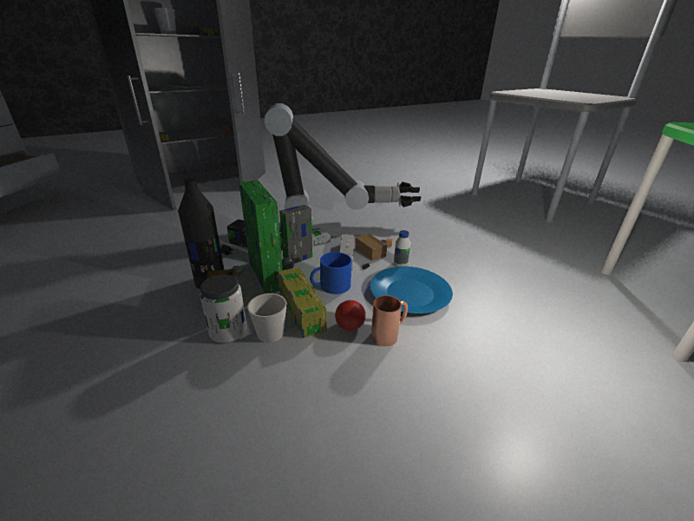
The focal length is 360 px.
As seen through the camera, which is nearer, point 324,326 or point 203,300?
point 203,300

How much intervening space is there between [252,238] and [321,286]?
0.244 m

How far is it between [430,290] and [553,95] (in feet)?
3.569

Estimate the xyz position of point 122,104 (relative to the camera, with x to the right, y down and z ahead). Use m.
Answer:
(-0.913, -0.634, 1.466)

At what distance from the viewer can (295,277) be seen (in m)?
0.974

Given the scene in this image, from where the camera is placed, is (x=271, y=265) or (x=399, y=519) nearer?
(x=399, y=519)

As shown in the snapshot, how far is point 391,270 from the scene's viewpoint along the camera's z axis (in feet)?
3.674

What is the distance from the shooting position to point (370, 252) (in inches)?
46.93

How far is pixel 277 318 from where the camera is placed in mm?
820

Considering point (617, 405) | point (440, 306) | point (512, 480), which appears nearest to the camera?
point (512, 480)

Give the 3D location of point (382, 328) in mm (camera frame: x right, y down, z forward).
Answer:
(81, 157, 832)

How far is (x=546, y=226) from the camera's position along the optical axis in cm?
147.5

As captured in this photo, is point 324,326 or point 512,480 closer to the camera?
point 512,480

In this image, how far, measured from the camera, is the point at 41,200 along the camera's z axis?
62.74 inches

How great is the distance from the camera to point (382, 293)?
40.47 inches

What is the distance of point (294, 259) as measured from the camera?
1168mm

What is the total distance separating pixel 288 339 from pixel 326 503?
1.238 feet

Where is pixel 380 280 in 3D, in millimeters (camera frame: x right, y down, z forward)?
(100, 58, 1079)

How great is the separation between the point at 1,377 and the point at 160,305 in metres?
0.335

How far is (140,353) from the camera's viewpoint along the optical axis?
0.820 metres

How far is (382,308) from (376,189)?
2.052ft

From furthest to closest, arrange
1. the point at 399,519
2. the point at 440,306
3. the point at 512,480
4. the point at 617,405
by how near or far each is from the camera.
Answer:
the point at 440,306 > the point at 617,405 > the point at 512,480 > the point at 399,519

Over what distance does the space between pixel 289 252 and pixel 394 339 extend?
1.522 feet
